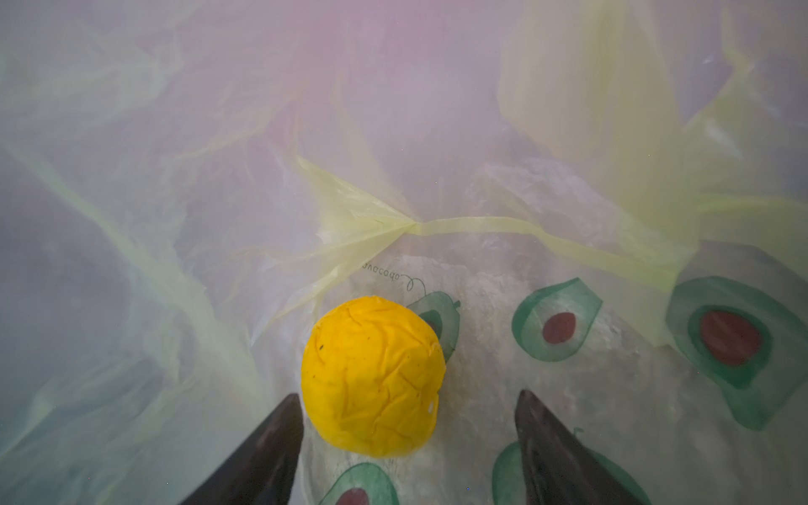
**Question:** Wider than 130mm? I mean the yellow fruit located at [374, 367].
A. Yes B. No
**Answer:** B.

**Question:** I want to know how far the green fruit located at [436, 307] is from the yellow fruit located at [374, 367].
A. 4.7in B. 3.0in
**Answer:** B.

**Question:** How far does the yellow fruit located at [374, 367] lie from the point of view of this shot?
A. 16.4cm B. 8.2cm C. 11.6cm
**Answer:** C.

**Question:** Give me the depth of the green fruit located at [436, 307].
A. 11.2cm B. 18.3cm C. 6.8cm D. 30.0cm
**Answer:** B.

